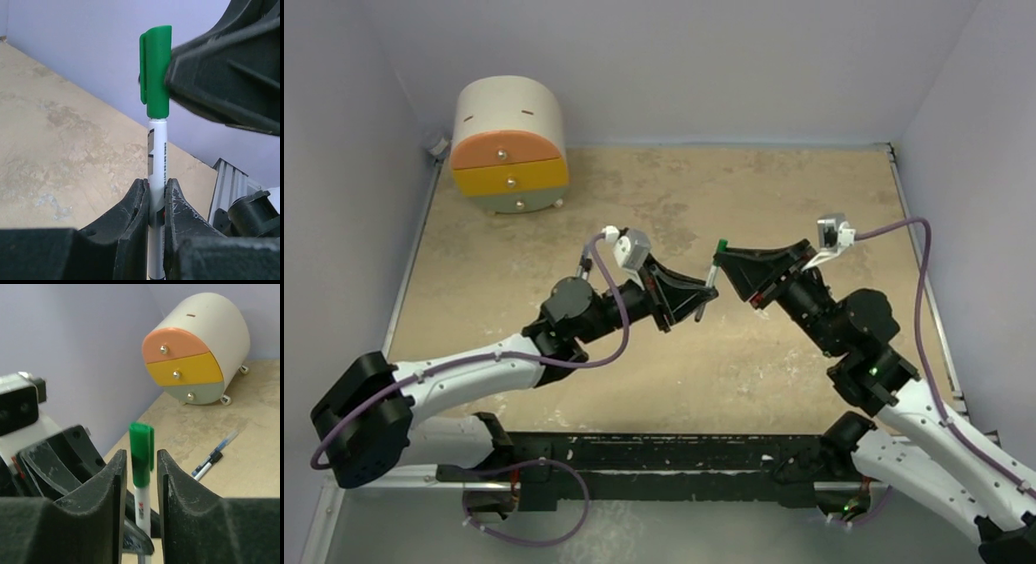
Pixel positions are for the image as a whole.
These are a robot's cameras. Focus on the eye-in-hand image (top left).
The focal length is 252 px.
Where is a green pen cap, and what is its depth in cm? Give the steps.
Pixel: (155, 70)
Edge pixels: (152, 117), (155, 27)
Apparent size = √((155 − 152)² + (117 − 27)²) = 90 px
Actual size ≈ 4.1 cm
Distance = focal length × actual size ÷ apparent size = 252 × 4.1 ÷ 90 = 11.5 cm
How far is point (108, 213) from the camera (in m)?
0.091
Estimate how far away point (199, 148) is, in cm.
73.2
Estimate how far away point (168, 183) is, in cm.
12.9
